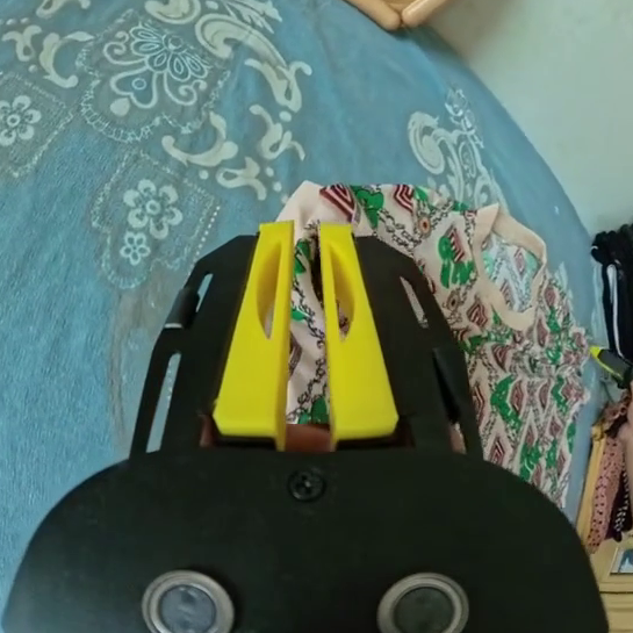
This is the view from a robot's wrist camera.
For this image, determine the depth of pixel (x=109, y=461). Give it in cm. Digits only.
15.7
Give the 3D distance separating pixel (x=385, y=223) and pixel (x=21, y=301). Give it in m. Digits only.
0.274
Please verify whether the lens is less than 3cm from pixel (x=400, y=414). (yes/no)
No
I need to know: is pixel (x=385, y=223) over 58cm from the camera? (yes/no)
No
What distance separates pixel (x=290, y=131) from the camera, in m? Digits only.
0.241
